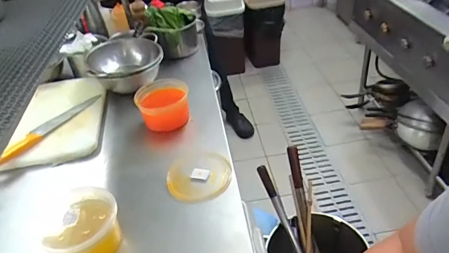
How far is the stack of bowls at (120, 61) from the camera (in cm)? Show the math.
Endpoints: (86, 57), (163, 57)
Physical size ≈ 27.1 cm
Apparent size = 163 - 86 = 77 px
Focal length ≈ 360 px
Distance = focal length × physical size / apparent size = 360 × 27.1 / 77 = 126.7 cm
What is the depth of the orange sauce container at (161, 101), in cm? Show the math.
Endpoints: (134, 102), (188, 102)
Physical size ≈ 15.2 cm
Apparent size = 188 - 134 = 54 px
Distance = focal length × physical size / apparent size = 360 × 15.2 / 54 = 101.3 cm
